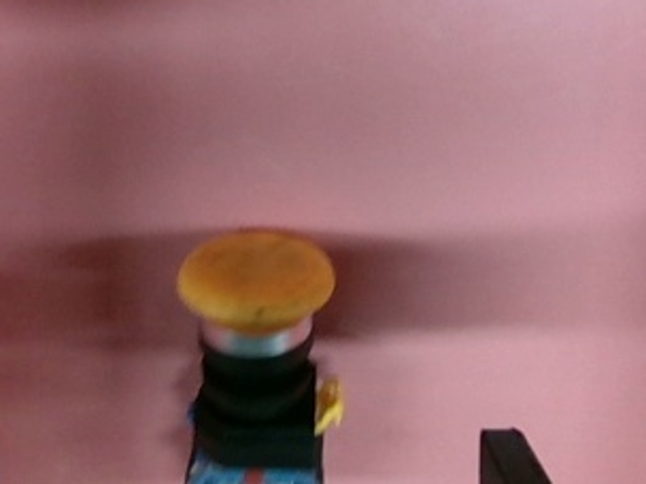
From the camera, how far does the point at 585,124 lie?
0.210 m

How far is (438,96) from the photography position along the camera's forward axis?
0.682 feet

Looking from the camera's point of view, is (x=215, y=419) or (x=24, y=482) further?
(x=24, y=482)

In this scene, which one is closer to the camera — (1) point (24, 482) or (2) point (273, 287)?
(2) point (273, 287)

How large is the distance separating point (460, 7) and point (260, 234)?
7.9 centimetres

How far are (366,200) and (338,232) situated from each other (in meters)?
0.012

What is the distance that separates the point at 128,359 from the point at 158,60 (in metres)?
0.090

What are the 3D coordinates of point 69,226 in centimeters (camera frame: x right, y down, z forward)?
(-7.0, -0.5, 22.4)

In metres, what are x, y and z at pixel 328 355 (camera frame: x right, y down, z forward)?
(0.001, 0.032, 0.241)

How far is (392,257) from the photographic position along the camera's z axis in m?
0.227

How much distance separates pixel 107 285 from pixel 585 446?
148mm

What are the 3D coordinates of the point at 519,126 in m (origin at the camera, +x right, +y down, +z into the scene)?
(0.050, -0.030, 0.211)

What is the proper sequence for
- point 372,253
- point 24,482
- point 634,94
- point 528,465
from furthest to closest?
point 24,482
point 372,253
point 634,94
point 528,465

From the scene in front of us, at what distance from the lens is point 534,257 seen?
0.745ft

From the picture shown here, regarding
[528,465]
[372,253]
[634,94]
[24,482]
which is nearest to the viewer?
[528,465]

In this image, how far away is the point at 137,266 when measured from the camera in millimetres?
229

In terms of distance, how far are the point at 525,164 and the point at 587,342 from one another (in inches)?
2.26

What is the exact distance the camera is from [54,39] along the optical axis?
202mm

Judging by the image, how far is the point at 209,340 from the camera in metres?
0.209

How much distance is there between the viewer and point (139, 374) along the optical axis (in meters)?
0.244

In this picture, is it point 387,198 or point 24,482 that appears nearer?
point 387,198

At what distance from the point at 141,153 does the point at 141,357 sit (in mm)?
63

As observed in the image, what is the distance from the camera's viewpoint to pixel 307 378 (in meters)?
0.219
